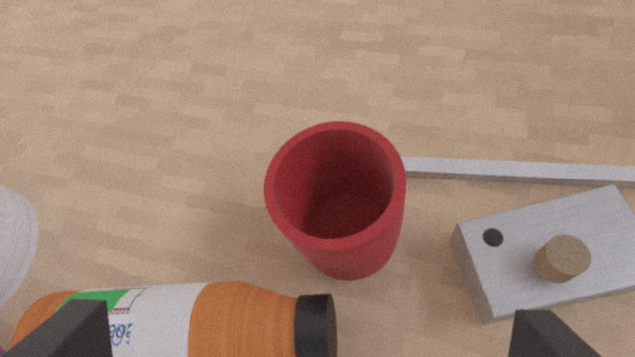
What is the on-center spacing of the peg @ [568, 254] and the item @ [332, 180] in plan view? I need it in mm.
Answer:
86
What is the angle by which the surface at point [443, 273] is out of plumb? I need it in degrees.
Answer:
90
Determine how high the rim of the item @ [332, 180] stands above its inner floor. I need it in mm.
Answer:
59
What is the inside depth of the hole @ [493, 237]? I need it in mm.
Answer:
16
